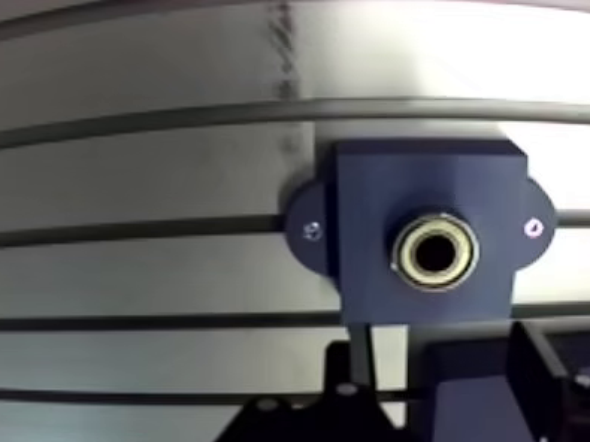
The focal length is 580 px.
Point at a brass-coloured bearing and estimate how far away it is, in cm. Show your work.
Location: (433, 250)
Edges: (392, 252), (478, 252)
Size in pixels = 478 - 392 = 86 px
Actual size: about 3.5 cm
Depth = focal length * actual size / size in pixels = 580 * 3.5 / 86 = 23.6 cm
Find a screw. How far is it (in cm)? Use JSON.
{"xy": [312, 229], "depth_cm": 23.9}
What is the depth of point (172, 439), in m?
0.312
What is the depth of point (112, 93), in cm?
21.6
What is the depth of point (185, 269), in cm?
25.8
